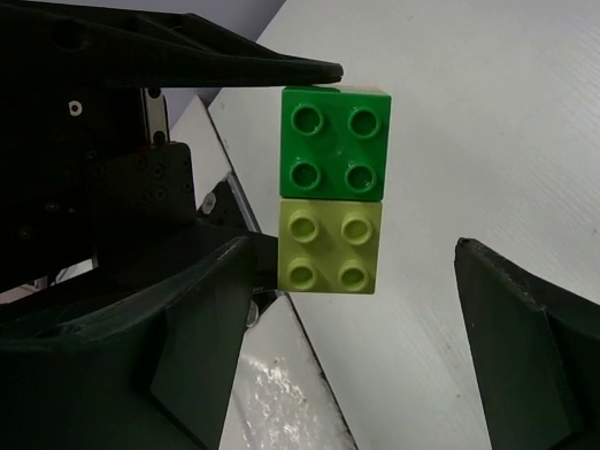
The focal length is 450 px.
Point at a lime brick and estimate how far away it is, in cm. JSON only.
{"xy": [328, 237], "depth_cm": 14.0}
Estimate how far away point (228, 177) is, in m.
0.606
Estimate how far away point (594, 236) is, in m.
0.310
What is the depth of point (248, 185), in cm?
57.8
